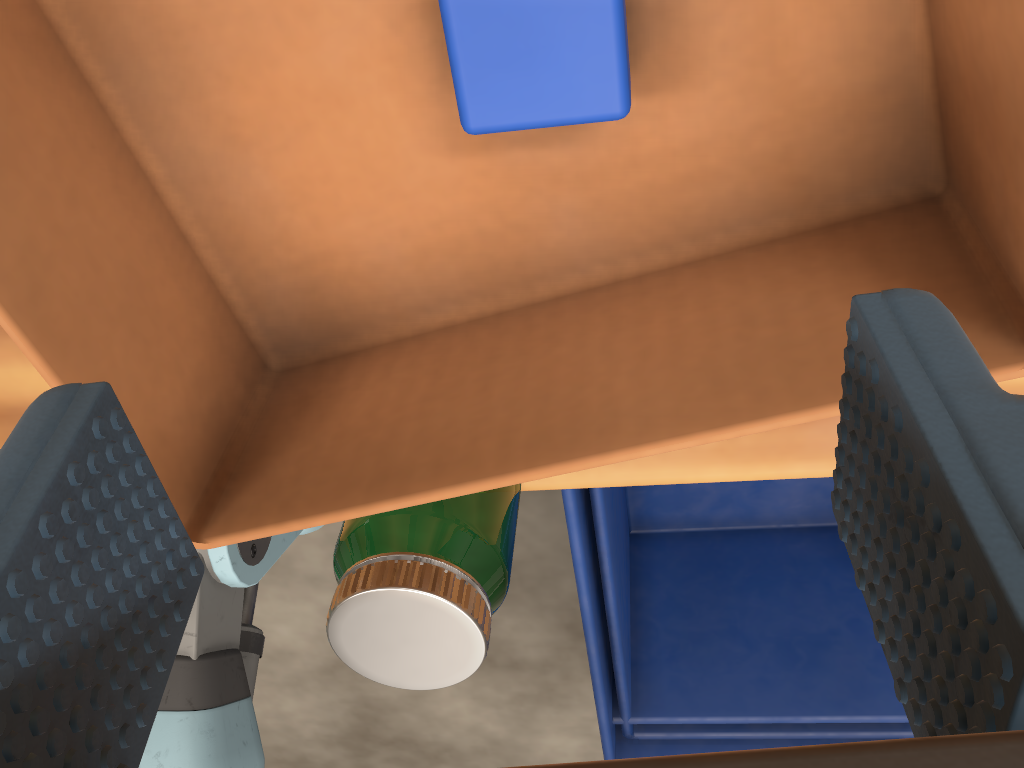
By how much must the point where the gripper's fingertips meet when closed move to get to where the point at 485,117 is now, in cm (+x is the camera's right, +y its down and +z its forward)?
(-0.5, -8.6, 14.1)

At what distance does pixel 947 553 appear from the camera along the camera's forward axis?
9.1 centimetres

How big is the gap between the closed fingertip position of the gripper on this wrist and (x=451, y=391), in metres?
0.183

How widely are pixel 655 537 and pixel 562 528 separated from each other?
15.1cm

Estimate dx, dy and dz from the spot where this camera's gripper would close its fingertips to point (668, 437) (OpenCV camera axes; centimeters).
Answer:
(4.6, 0.6, 12.5)

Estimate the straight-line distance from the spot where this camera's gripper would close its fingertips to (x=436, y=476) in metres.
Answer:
0.151

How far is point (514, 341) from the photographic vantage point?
0.324 metres

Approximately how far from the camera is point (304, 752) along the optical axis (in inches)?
78.77

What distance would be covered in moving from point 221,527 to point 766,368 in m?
0.174

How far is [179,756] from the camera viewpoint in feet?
2.362

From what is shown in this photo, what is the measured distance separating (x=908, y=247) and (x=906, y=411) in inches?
8.15

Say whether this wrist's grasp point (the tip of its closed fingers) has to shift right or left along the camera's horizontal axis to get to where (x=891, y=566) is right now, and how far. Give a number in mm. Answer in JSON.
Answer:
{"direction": "right", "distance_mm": 47}

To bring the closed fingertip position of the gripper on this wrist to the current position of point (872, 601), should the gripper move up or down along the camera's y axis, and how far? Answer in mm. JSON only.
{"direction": "down", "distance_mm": 19}

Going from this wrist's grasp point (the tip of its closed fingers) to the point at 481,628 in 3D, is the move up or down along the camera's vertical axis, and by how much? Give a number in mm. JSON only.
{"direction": "down", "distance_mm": 76}

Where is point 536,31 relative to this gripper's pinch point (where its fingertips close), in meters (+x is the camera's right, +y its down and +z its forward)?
(0.010, -0.104, 0.126)

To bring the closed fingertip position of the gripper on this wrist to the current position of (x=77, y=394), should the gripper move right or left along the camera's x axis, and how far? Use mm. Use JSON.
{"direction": "left", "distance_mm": 53}

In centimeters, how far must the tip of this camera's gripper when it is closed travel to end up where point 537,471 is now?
13.7

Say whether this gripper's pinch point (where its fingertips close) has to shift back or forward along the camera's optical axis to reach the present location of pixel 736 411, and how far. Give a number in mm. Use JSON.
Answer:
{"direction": "forward", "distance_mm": 124}

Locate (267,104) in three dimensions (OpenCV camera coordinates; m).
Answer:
(-0.080, -0.091, 0.308)

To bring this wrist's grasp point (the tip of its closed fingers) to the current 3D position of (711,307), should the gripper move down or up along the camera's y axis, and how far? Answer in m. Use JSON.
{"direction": "up", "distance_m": 0.033}
